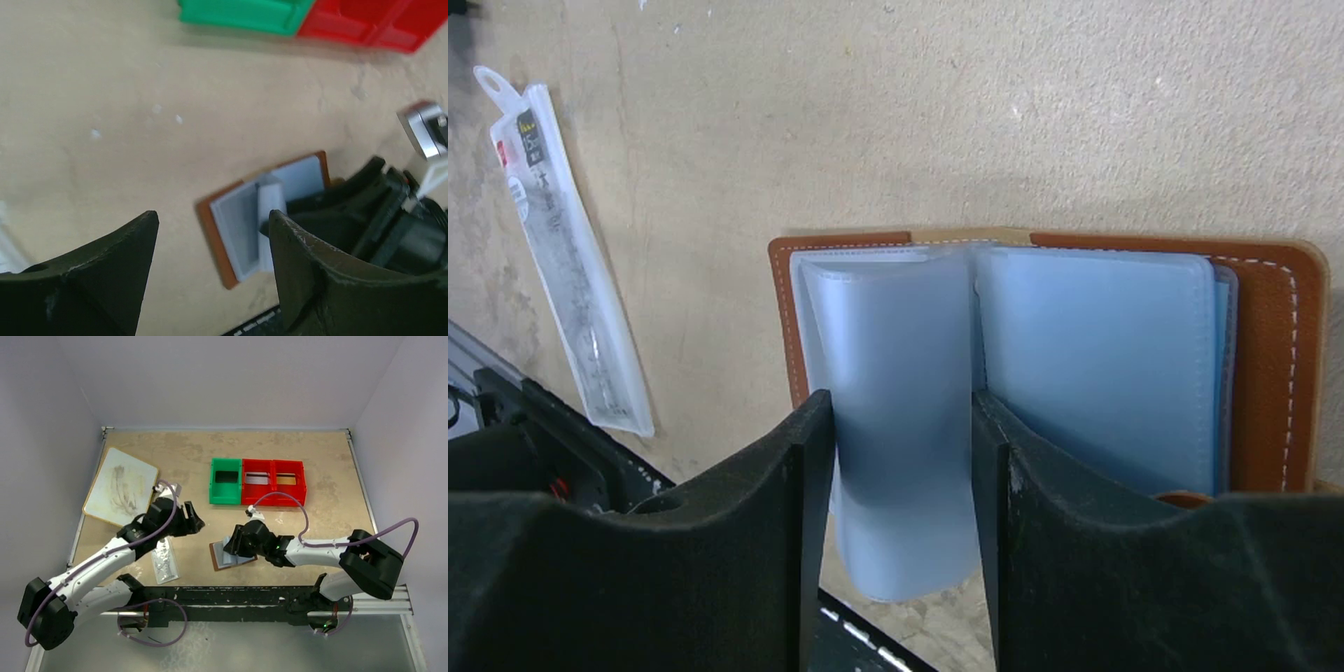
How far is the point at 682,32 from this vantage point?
19.1cm

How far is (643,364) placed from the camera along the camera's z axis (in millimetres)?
278

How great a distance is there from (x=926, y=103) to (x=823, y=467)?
9.5 centimetres

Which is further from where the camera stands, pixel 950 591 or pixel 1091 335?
pixel 950 591

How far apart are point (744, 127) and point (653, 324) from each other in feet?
0.39

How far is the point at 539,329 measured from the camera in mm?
350

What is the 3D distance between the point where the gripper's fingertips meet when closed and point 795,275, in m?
0.06

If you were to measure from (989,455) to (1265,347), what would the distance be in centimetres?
5.8

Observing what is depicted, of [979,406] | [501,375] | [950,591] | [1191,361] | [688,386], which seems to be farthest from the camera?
[501,375]

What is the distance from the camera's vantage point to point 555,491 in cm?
36.9

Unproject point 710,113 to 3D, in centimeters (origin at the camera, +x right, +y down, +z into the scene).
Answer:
(-6.9, -8.1, 19.4)

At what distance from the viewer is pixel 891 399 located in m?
0.13

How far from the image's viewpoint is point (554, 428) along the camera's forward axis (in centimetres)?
35.8

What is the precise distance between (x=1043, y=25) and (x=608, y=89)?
0.628ft

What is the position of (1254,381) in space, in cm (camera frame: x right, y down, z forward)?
(7.0, 0.8, 11.0)

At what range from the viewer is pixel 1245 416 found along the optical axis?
0.11m

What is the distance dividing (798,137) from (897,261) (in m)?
0.07

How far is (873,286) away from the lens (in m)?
0.12

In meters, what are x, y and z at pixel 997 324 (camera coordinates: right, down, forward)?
(0.021, -0.005, 0.128)

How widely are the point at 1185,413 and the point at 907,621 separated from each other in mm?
148

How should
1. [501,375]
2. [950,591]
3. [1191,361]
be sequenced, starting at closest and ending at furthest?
[1191,361] < [950,591] < [501,375]

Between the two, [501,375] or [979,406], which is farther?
[501,375]

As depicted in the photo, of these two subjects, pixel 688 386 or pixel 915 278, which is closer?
pixel 915 278

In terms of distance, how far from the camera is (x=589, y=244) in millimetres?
265

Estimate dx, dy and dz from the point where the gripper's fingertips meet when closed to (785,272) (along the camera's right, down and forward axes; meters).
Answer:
(-0.041, -0.041, 0.043)

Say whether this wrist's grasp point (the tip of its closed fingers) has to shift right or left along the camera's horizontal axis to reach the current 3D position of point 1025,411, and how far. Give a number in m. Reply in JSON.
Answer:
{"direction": "right", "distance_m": 0.029}

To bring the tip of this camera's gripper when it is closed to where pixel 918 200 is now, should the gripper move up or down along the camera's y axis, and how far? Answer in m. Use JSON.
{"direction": "up", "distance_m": 0.056}
